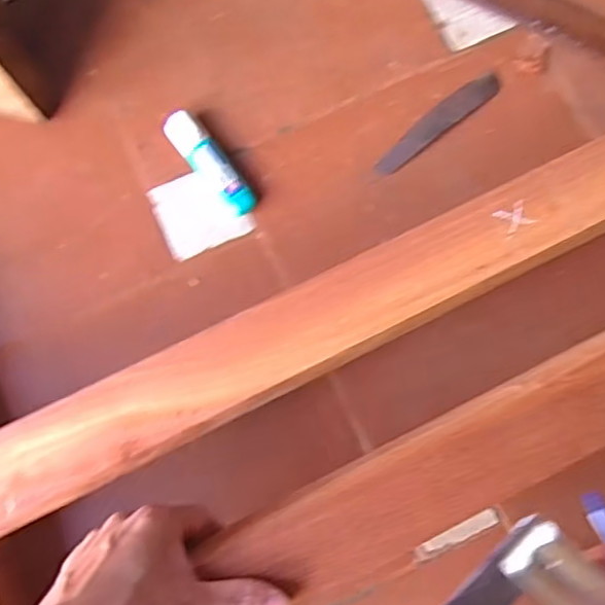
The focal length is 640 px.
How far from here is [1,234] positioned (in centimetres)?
56.6

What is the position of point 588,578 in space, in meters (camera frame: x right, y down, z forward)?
(0.120, 0.116, 0.256)

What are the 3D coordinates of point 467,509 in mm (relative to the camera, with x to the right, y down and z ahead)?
(107, 134, 400)

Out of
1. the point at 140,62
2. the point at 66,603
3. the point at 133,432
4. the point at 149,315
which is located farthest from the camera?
the point at 140,62

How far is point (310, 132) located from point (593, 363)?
1.030 feet

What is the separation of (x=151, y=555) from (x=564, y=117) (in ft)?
1.593

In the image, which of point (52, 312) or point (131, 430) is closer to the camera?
point (131, 430)

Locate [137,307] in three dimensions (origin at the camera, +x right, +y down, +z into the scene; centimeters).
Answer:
(-13.7, 0.5, 54.7)

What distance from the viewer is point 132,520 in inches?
15.19

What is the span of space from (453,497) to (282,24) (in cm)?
44.4

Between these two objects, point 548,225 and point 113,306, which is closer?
point 548,225

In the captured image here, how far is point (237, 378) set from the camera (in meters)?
0.426

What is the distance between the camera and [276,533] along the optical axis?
15.29 inches

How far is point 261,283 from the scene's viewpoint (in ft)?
1.804

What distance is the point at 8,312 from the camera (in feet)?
1.792

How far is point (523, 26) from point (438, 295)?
0.298m

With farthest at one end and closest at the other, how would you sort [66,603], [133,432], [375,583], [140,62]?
1. [140,62]
2. [375,583]
3. [133,432]
4. [66,603]

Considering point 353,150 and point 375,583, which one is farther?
point 353,150

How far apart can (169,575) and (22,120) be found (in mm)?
421

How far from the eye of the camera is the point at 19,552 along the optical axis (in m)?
0.459

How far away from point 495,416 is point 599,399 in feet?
0.230

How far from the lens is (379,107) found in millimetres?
579

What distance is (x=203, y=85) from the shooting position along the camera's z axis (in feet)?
1.944
